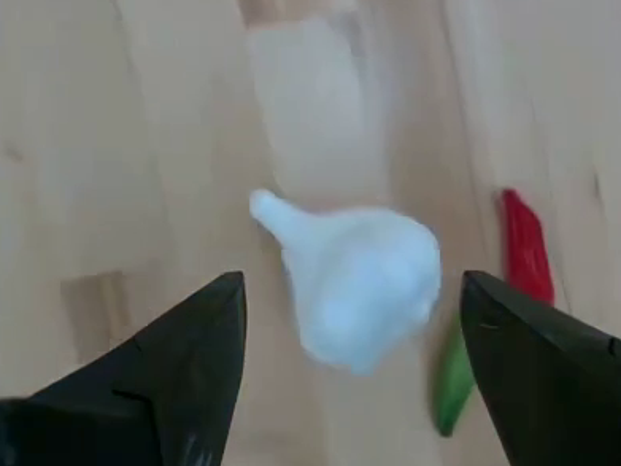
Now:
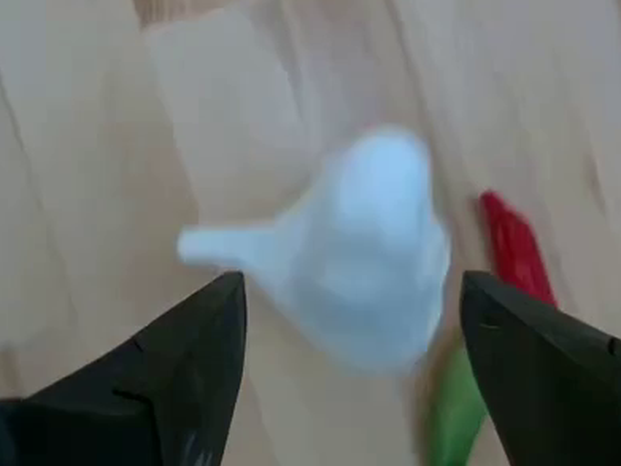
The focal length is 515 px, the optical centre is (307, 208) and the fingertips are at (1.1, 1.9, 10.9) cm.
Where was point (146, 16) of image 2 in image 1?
[250, 19]
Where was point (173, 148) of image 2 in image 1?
[260, 128]
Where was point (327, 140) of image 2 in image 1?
[383, 133]
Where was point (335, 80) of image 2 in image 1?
[395, 83]
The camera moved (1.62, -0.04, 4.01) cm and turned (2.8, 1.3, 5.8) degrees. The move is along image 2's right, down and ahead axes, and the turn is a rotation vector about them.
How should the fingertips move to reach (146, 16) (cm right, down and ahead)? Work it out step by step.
Same point in image 1: (250, 19)
Lens distortion: small
Corrected for the turn = (250, 19) rotated by (-2.8, -1.3, -5.8) degrees = (222, 54)
Shift in x = 222 - 146 = 76 px
Pixels from centre = 222 - 307 = -85 px
Depth = (focal length × move right - pixels from centre × move ahead) / shift = (515 × 1.62 - (-85) × 4.01) / 76 = (834.3 - (-340.85)) / 76 = 1175.15 / 76 = 15.5 cm
Right of the camera = (x - centre x) × depth / focal length = (146 - 307) × 15.5 / 515 = -4.8 cm
Down from the camera = (y - centre y) × depth / focal length = (16 - 208) × 15.5 / 515 = -5.8 cm
Offset = (right, down, depth) - fingertips = (-4.8, -5.8, 15.5) - (1.1, 1.9, 10.9) = (-5.9, -7.7, 4.6) cm
Between the fingers? no
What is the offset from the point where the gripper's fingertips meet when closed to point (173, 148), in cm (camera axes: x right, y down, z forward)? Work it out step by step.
Same point in image 1: (260, 128)
Lens distortion: small
Corrected for the turn = (260, 128) rotated by (-2.8, -1.3, -5.8) degrees = (242, 159)
Shift in x = 242 - 173 = 69 px
Pixels from centre = 242 - 307 = -65 px
Depth = (focal length × move right - pixels from centre × move ahead) / shift = (515 × 1.62 - (-65) × 4.01) / 69 = (834.3 - (-260.65)) / 69 = 1094.95 / 69 = 15.9 cm
Right of the camera = (x - centre x) × depth / focal length = (173 - 307) × 15.9 / 515 = -4.1 cm
Down from the camera = (y - centre y) × depth / focal length = (148 - 208) × 15.9 / 515 = -1.9 cm
Offset = (right, down, depth) - fingertips = (-4.1, -1.9, 15.9) - (1.1, 1.9, 10.9) = (-5.2, -3.8, 5.0) cm
Between the fingers? no
